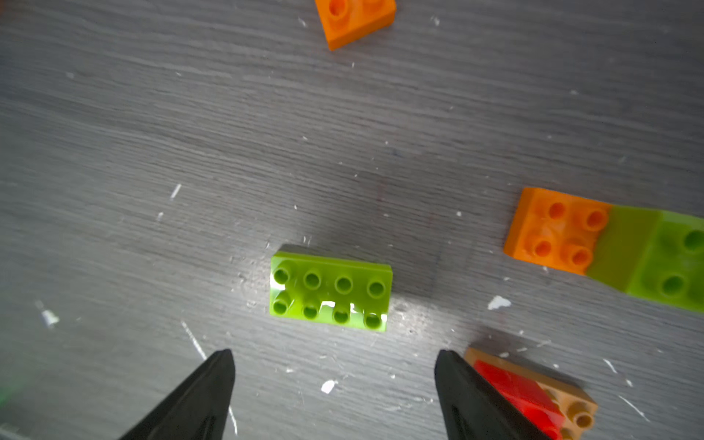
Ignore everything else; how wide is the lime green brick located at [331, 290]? 1.2 in
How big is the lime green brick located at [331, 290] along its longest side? 2.3 in
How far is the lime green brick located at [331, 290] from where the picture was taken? 4.7 in
